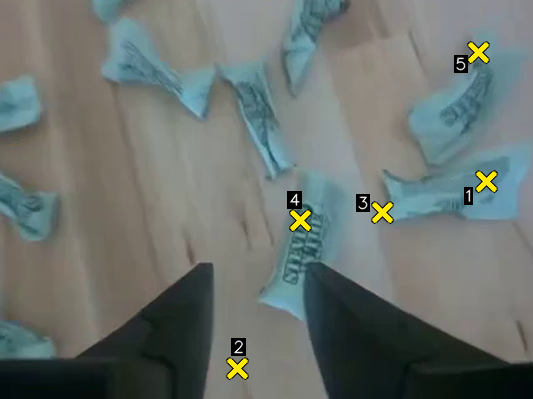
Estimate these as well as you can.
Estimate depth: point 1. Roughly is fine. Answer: Roughly 172 mm
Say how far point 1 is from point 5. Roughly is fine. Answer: Roughly 57 mm
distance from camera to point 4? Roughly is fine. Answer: Roughly 176 mm
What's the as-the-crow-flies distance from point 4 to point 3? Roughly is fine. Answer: Roughly 36 mm
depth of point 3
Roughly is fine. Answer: Roughly 182 mm
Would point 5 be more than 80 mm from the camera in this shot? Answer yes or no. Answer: Yes
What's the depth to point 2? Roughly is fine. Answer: Roughly 174 mm
